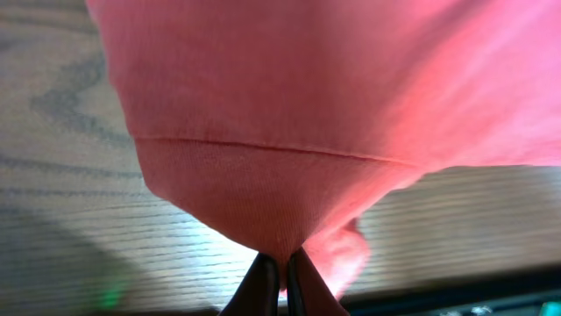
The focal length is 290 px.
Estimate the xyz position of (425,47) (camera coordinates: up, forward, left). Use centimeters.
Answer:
(6.5, 16.5, -8.4)

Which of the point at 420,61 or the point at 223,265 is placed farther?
the point at 223,265

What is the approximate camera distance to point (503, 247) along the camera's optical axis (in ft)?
0.755

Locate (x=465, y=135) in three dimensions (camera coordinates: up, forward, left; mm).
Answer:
(16, 189, -123)

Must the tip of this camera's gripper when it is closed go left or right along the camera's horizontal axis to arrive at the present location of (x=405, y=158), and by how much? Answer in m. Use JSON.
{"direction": "right", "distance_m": 0.082}

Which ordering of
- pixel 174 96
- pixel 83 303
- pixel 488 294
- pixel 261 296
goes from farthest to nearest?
pixel 488 294
pixel 83 303
pixel 174 96
pixel 261 296

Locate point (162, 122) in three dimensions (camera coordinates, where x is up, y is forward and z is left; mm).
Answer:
(20, 157, 66)

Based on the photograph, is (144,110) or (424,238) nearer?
(144,110)

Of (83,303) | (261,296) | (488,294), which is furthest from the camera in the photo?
(488,294)

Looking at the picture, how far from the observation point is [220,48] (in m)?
0.149

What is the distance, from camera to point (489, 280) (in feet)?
0.785

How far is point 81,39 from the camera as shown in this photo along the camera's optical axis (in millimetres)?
146

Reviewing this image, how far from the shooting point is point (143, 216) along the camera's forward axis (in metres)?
0.182

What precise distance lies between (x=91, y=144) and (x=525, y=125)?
0.279 meters

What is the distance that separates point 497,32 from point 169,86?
0.192 meters

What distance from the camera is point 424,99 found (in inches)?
6.94

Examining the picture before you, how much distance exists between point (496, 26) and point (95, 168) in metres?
0.252

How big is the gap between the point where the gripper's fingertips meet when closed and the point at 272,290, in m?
0.028

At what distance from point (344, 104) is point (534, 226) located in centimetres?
19.5

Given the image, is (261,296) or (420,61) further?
(420,61)

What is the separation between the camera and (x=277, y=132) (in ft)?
0.538

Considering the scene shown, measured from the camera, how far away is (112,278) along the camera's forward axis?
194 millimetres

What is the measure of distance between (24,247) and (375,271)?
0.243 meters

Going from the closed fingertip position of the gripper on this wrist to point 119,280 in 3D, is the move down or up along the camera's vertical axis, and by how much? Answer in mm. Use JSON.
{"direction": "down", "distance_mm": 50}

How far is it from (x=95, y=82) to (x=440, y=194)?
0.232 m

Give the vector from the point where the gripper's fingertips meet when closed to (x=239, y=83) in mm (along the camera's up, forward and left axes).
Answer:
(75, 61, 22)

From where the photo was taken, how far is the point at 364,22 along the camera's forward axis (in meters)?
0.155
